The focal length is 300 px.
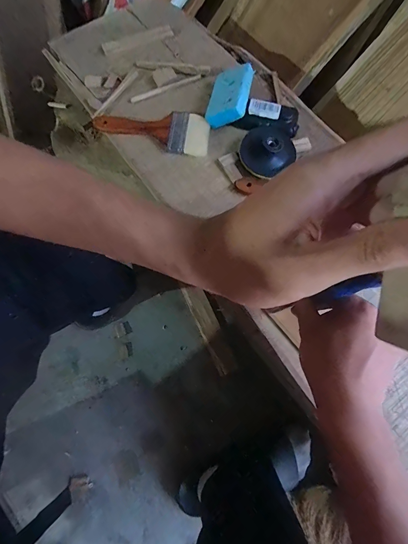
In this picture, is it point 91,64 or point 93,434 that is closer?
point 91,64

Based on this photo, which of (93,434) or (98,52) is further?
(93,434)

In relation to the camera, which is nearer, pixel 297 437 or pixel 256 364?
pixel 297 437

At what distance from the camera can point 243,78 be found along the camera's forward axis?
46.5cm

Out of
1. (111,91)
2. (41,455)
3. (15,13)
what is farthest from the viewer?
(15,13)

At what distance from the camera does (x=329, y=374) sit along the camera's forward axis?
0.242 m

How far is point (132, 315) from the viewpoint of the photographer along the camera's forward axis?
686 mm

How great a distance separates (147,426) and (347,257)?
62.1 cm

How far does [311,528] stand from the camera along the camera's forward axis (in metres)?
0.529

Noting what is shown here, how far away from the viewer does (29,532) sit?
0.337 m

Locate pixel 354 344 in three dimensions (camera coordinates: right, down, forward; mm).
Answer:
(120, 57, 237)

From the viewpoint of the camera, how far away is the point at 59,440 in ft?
1.931

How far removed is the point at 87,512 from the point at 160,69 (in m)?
0.809

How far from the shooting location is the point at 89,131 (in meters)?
0.647

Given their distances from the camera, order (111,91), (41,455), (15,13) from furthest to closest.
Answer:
(15,13), (41,455), (111,91)

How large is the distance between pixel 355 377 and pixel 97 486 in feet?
1.873

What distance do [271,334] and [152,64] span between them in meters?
0.493

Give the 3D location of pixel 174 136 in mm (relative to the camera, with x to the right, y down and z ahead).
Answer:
(-47, -213, 469)

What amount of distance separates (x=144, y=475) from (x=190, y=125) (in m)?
0.650

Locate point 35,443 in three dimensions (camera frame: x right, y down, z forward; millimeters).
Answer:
(-329, 333, 580)

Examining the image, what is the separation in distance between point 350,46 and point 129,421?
2.950ft

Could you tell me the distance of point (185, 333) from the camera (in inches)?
27.11

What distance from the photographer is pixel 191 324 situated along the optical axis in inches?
27.32
